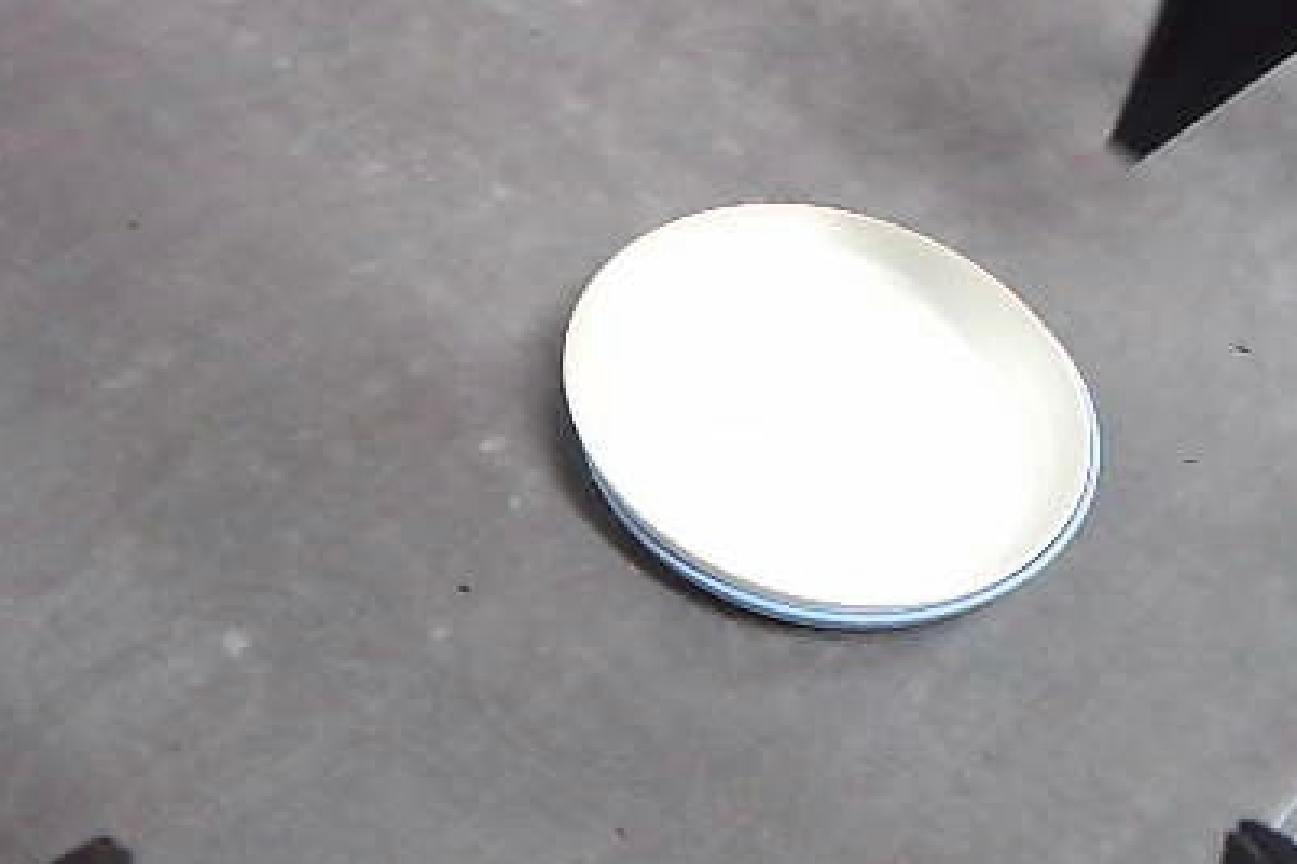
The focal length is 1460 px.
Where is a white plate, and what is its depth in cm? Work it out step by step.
Pixel: (832, 402)
Opposite edges: (567, 417), (1094, 417)
Span in the image = 1094 − 567 = 527 px
Actual span ≈ 19.9 cm
Distance = focal length × actual span / span in the image = 1460 × 19.9 / 527 = 55.1 cm
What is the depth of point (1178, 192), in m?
0.691
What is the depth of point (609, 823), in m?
0.472
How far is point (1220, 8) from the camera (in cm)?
50.8
